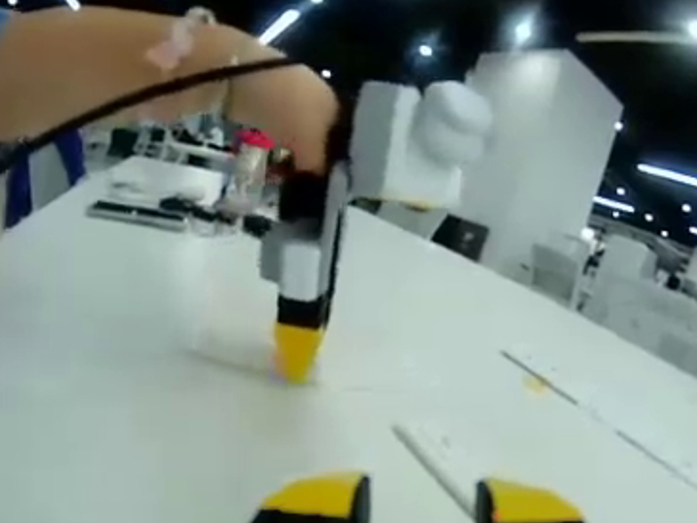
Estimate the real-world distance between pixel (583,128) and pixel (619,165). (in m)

2.02 m

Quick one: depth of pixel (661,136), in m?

3.16 m

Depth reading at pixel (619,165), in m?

4.20 m

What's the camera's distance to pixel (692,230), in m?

3.79 m

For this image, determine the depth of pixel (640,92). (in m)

2.76 m

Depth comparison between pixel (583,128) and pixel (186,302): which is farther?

pixel (583,128)

